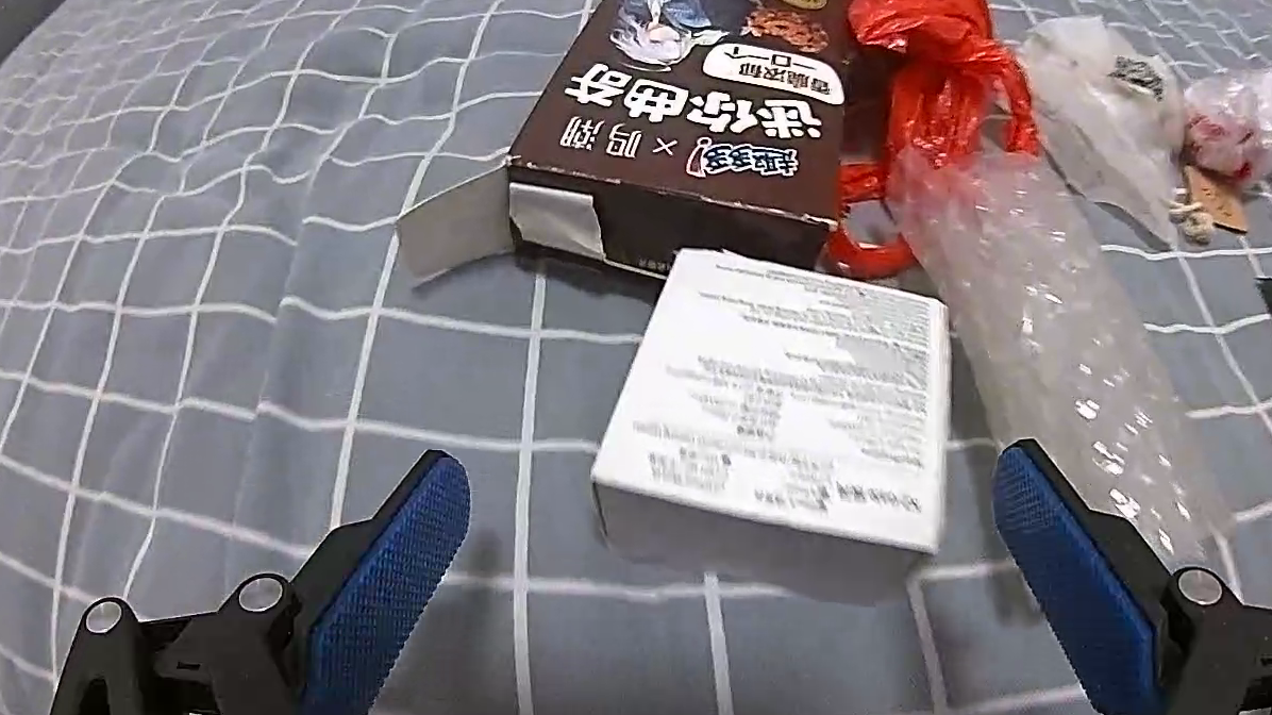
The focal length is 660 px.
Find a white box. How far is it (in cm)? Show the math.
Position in the image: (777, 428)
Edge pixels: (621, 393), (943, 462)
Size in pixels = sqrt((943 - 621)**2 + (462 - 393)**2) = 329 px
Real size ~ 7.0 cm
Depth = focal length * real size / size in pixels = 660 * 7.0 / 329 = 14.0 cm
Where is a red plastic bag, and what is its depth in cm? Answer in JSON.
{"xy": [914, 5], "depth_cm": 21.3}
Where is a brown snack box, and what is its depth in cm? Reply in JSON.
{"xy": [689, 120], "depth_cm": 18.1}
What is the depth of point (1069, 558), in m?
0.080
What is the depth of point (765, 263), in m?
0.165
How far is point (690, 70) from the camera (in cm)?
19.3
